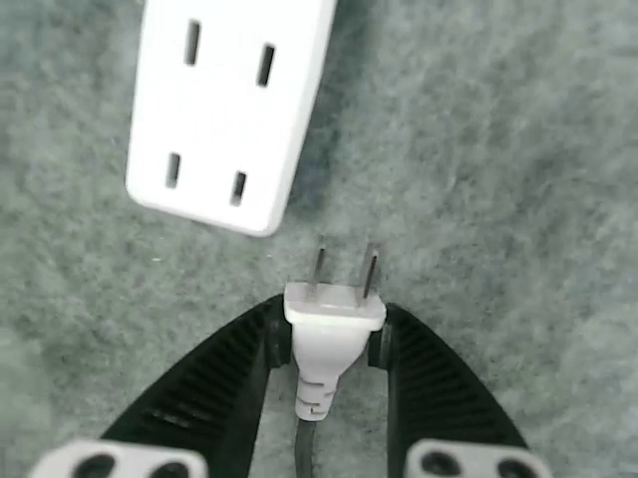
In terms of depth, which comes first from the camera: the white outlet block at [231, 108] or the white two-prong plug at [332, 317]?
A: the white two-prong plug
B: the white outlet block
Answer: B: the white outlet block
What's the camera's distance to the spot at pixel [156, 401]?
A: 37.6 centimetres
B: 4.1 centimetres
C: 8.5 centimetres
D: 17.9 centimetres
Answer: C: 8.5 centimetres
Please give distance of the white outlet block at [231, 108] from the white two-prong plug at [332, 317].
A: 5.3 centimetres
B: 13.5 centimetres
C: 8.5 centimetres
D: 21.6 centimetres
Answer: A: 5.3 centimetres
